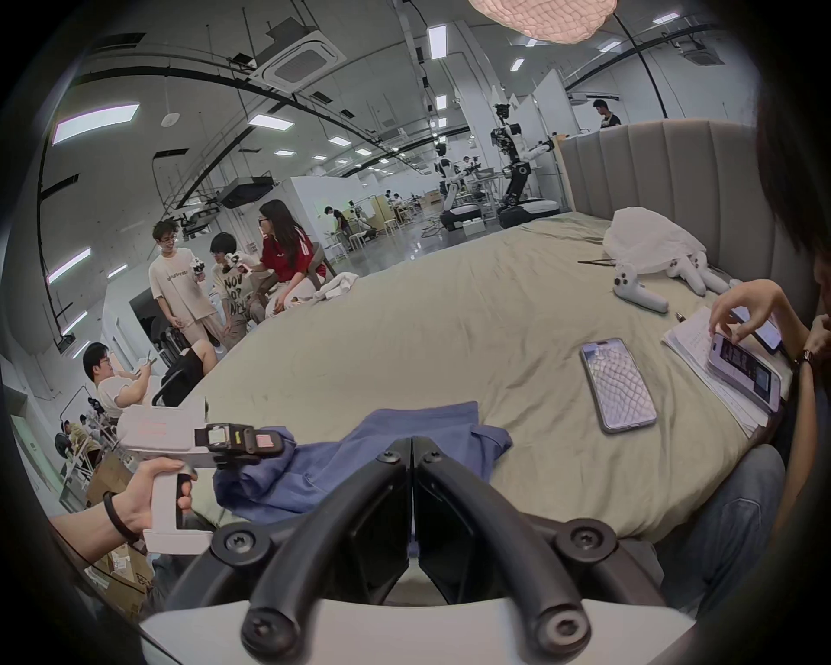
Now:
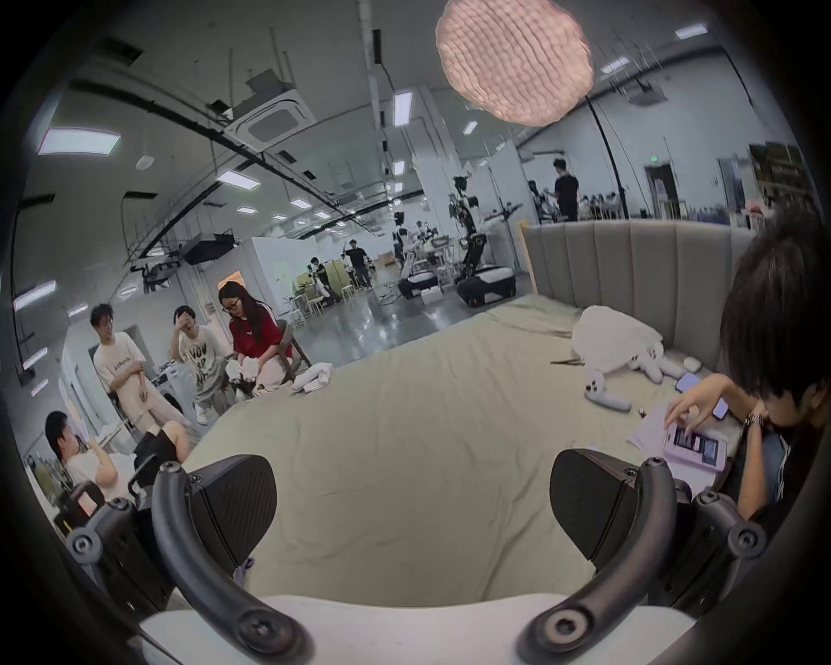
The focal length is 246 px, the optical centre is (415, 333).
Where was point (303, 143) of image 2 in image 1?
[337, 83]
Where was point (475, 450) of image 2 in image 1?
[477, 333]
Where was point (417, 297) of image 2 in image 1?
[459, 229]
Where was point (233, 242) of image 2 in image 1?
[271, 183]
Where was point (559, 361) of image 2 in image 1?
[588, 261]
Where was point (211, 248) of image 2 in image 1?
[250, 190]
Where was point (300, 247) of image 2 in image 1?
[342, 185]
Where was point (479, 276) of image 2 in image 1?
[522, 206]
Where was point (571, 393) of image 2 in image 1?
[598, 288]
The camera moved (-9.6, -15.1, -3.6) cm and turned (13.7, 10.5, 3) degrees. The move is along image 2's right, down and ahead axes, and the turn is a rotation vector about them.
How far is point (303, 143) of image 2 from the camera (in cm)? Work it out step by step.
In image 1: (337, 83)
Lens distortion: too large to triangulate
Depth by eye ≈ 499.8 cm
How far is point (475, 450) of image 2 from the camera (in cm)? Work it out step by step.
In image 1: (477, 333)
Lens distortion: too large to triangulate
Depth by eye ≈ 49.2 cm
